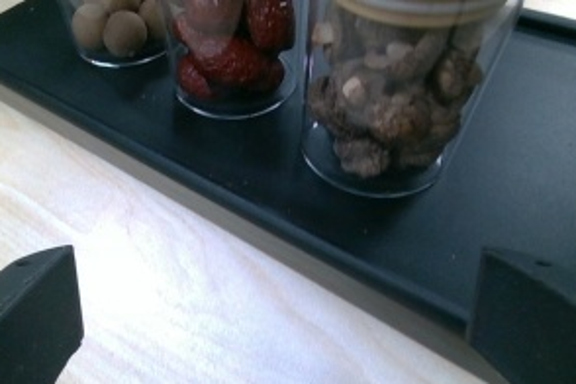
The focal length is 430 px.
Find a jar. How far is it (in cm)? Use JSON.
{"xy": [402, 53], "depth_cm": 12.7}
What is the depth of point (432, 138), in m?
0.149
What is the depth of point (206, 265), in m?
0.168
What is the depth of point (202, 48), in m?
0.185
